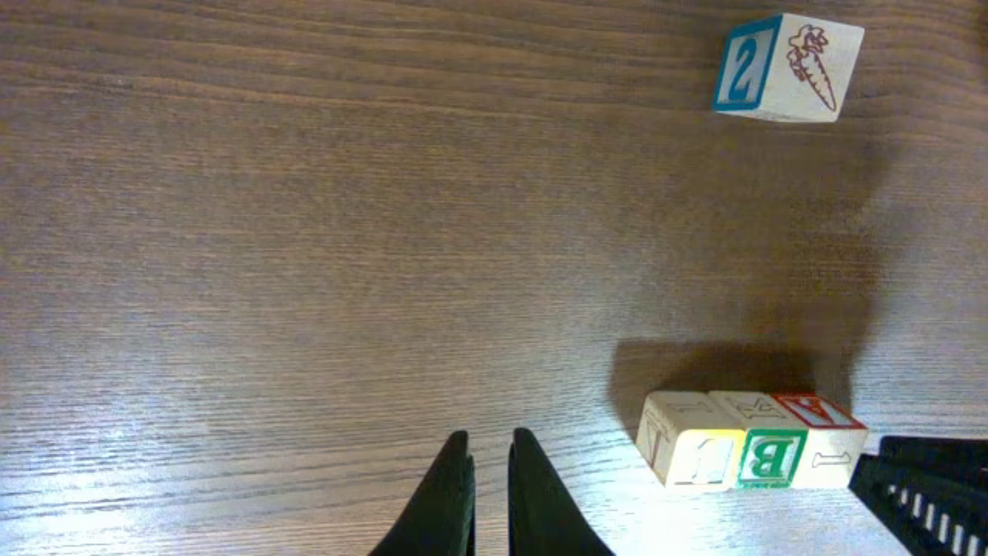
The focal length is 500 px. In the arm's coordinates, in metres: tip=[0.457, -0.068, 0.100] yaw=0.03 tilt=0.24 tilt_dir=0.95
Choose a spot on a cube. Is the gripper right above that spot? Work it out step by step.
Cube: at (791, 53)
Spot straight below the gripper: (454, 291)
Error right in the image ≈ 0.108 m
Error up in the image ≈ 0.086 m
Image right, in the arm's axes = (cos(yaw), sin(yaw)) = (cos(0.03), sin(0.03)) = (1.000, 0.030)
Image up, in the arm's axes = (-sin(yaw), cos(yaw)) = (-0.030, 1.000)
Move = error right · image right + error up · image up = 0.108 · (1.000, 0.030) + 0.086 · (-0.030, 1.000) = (0.105, 0.089) m
New position = tip + move = (0.457, -0.068) + (0.105, 0.089) = (0.562, 0.021) m
Length of the move = √(0.105² + 0.089²) = 0.138 m
Lined up (within 0.02 m)? 0.138 ≥ 0.02, so no
